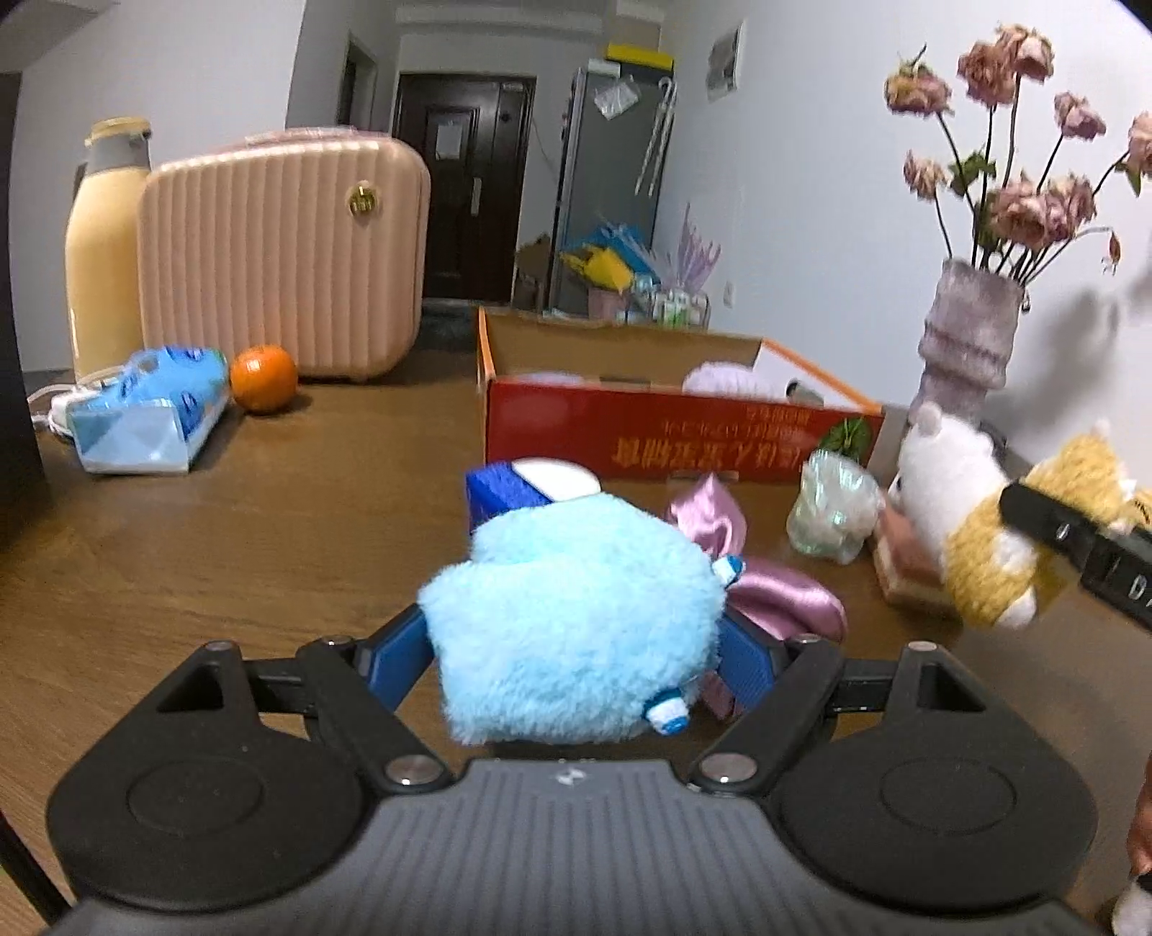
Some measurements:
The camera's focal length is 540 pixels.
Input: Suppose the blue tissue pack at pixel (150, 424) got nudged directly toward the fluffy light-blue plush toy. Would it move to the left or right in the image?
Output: right
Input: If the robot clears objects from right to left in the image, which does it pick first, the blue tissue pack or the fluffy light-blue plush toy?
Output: the fluffy light-blue plush toy
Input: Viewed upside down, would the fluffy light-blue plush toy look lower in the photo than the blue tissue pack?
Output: no
